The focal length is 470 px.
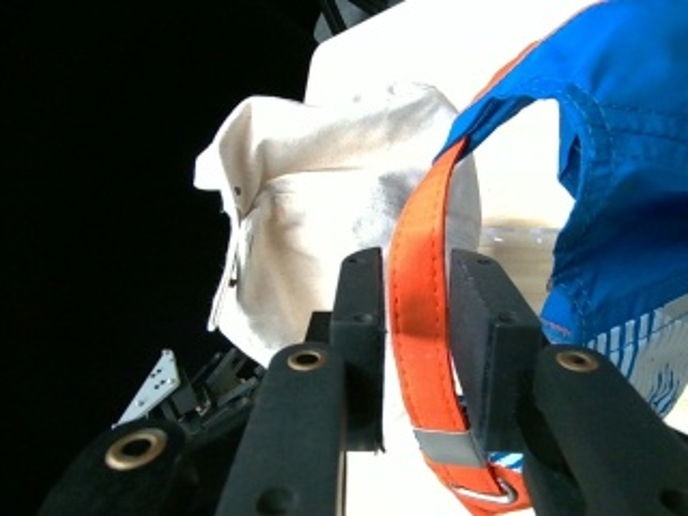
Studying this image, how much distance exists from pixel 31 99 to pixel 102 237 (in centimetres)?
31.5

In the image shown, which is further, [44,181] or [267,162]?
[44,181]

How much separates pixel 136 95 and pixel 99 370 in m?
0.657

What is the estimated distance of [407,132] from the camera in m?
0.242

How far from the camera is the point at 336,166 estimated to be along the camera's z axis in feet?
0.793

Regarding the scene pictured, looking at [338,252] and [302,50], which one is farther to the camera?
[302,50]

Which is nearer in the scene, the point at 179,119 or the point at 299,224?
the point at 299,224

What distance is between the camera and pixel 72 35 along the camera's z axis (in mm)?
1049

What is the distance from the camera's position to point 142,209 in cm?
116.7

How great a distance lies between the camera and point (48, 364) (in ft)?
3.489

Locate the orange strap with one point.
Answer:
(416, 323)

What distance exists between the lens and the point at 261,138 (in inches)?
9.08

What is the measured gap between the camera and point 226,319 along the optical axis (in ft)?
0.757

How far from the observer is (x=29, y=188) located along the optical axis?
1020 mm

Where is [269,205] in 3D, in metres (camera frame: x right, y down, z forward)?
(-0.037, -0.027, 0.240)

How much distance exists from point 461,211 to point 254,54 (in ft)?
4.101

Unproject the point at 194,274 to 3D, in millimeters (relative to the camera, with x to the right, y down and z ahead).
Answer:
(-392, 42, 1258)

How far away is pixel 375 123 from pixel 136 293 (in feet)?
3.541
